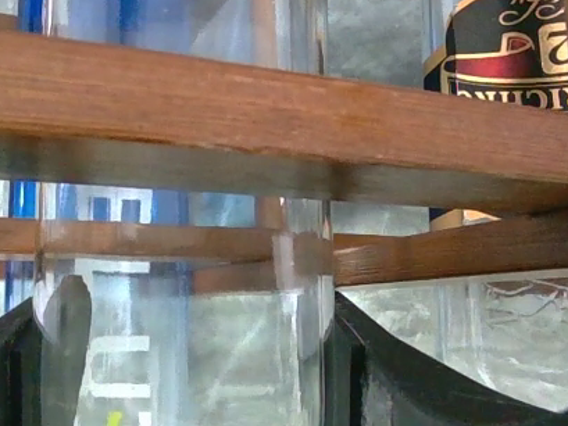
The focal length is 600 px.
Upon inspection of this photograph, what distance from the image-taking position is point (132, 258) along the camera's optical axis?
8.9cm

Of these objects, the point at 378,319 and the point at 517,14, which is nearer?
the point at 517,14

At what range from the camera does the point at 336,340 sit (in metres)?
0.110

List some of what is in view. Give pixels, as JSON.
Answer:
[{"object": "clear wine bottle", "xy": [182, 423]}]

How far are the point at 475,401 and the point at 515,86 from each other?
8.2 cm

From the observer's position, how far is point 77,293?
91 mm

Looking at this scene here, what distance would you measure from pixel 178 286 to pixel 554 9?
0.102 m

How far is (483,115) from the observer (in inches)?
2.67

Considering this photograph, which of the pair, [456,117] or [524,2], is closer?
[456,117]

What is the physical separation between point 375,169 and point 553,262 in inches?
1.66

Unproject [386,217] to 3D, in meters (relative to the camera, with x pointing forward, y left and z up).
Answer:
(0.259, -0.042, -0.002)

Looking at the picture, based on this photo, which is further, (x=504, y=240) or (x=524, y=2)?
(x=524, y=2)

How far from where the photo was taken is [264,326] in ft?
0.315

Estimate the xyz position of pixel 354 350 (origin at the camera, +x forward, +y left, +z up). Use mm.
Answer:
(99, -11, -22)

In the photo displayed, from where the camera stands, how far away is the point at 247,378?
9.4 cm

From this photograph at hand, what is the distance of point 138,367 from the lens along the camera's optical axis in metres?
0.090

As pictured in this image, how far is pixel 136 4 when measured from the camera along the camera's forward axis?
91mm

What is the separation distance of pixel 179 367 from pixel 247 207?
0.088 feet
